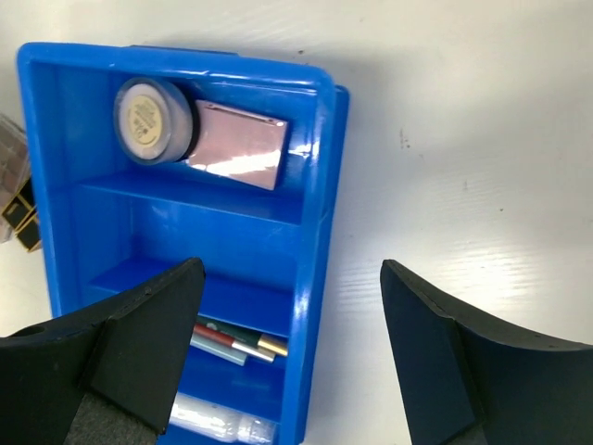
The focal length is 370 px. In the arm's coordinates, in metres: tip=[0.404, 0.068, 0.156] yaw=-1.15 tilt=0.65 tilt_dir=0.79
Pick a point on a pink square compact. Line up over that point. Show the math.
Pink square compact: pixel (236, 144)
Going straight down, the gripper lands at: (322, 227)
Offset right in the image ≈ -0.080 m
Offset up in the image ≈ 0.040 m
Image right, in the arm's axes = (cos(yaw), sin(yaw)) = (cos(-1.15), sin(-1.15)) = (0.408, -0.913)
Image up, in the arm's axes = (-sin(yaw), cos(yaw)) = (0.913, 0.408)
Move = offset right × image right + offset up × image up = -0.080 × (0.408, -0.913) + 0.040 × (0.913, 0.408) = (0.004, 0.089) m
New position = tip + move = (0.404, 0.068) + (0.004, 0.089) = (0.408, 0.157) m
Distance to move = √(0.004² + 0.089²) = 0.089 m
Lined up before the move (within 0.02 m)? 0.089 ≥ 0.02, so no
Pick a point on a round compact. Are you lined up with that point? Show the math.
Round compact: pixel (151, 119)
Going straight down, the gripper lands at: (322, 227)
Offset right in the image ≈ -0.133 m
Offset up in the image ≈ 0.058 m
Image right, in the arm's axes = (cos(yaw), sin(yaw)) = (cos(-1.15), sin(-1.15)) = (0.408, -0.913)
Image up, in the arm's axes = (-sin(yaw), cos(yaw)) = (0.913, 0.408)
Move = offset right × image right + offset up × image up = -0.133 × (0.408, -0.913) + 0.058 × (0.913, 0.408) = (-0.001, 0.145) m
New position = tip + move = (0.404, 0.068) + (-0.001, 0.145) = (0.403, 0.213) m
Distance to move = √((-0.001)² + 0.145²) = 0.145 m
Lined up (within 0.02 m)? 0.145 ≥ 0.02, so no
